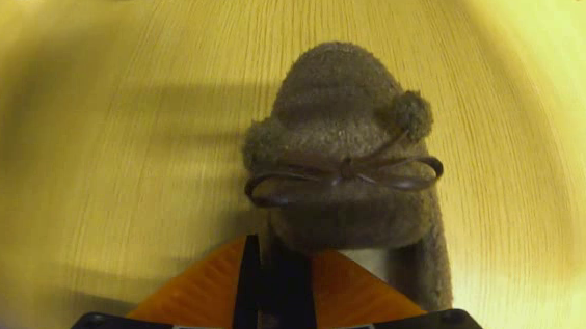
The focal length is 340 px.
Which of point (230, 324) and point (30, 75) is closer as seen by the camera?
point (230, 324)

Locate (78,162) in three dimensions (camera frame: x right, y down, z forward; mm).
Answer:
(-155, 6, 215)

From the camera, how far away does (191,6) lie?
0.260m

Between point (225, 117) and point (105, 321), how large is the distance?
0.171 m

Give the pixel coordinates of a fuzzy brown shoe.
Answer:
(346, 147)

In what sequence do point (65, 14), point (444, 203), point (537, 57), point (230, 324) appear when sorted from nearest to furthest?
point (230, 324) → point (444, 203) → point (537, 57) → point (65, 14)

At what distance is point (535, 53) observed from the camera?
22.8 cm

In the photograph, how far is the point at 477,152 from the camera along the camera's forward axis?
0.673 feet

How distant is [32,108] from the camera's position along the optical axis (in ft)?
0.764

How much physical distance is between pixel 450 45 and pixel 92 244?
1.020 feet

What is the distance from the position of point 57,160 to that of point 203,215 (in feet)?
0.421

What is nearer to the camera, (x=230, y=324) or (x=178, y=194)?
(x=230, y=324)

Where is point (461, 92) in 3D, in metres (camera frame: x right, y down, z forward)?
(0.123, -0.054, 0.220)

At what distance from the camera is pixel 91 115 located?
0.227 metres

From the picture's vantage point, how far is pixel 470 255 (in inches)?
7.25

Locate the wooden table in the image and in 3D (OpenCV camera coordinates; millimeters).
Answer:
(75, 128), at (-168, -24, 225)

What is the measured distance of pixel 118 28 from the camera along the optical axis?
0.257 metres

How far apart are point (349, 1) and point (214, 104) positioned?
15.2 cm

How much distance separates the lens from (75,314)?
0.178m
